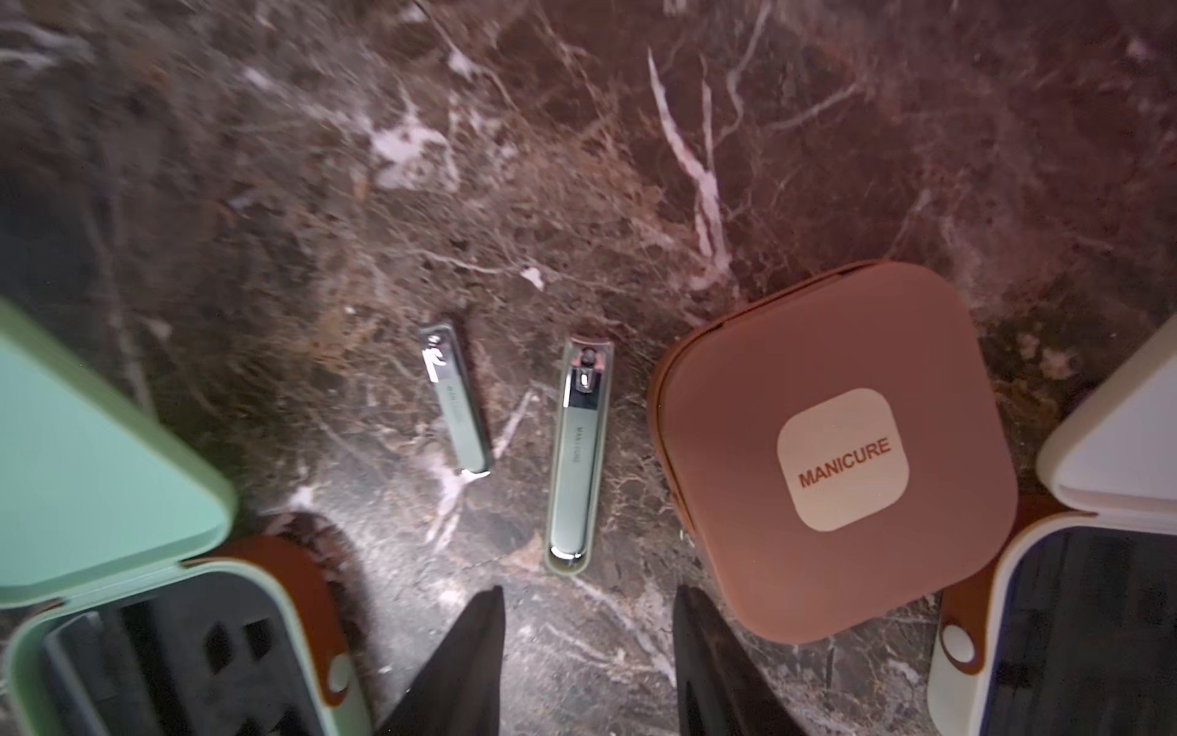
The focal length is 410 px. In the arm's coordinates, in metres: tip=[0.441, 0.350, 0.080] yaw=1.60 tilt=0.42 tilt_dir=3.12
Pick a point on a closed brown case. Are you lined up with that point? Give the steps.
Closed brown case: pixel (834, 459)
Spot straight below the gripper: (581, 514)
Error right in the image ~ 0.084 m
Error up in the image ~ 0.024 m
Image right, in the arm's axes = (cos(yaw), sin(yaw)) = (cos(1.60), sin(1.60)) = (-0.029, 1.000)
Image up, in the arm's axes = (-sin(yaw), cos(yaw)) = (-1.000, -0.029)
Move = error right * image right + error up * image up = 0.084 * (-0.029, 1.000) + 0.024 * (-1.000, -0.029) = (-0.026, 0.083) m
Goal = tip + move = (0.441, 0.350) + (-0.026, 0.083) = (0.415, 0.433) m
Distance to move = sqrt((-0.026)**2 + 0.083**2) = 0.087 m
Lined up (within 0.02 m)? 0.087 >= 0.02, so no
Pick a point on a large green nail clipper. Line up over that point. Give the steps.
Large green nail clipper: pixel (577, 453)
Spot straight below the gripper: (581, 514)
Error right in the image ~ -0.002 m
Error up in the image ~ 0.022 m
Image right, in the arm's axes = (cos(yaw), sin(yaw)) = (cos(1.60), sin(1.60)) = (-0.029, 1.000)
Image up, in the arm's axes = (-sin(yaw), cos(yaw)) = (-1.000, -0.029)
Move = error right * image right + error up * image up = -0.002 * (-0.029, 1.000) + 0.022 * (-1.000, -0.029) = (-0.022, -0.003) m
Goal = tip + move = (0.441, 0.350) + (-0.022, -0.003) = (0.419, 0.347) m
Distance to move = sqrt((-0.022)**2 + (-0.003)**2) = 0.022 m
Lined up before moving (within 0.02 m)? 0.022 >= 0.02, so no
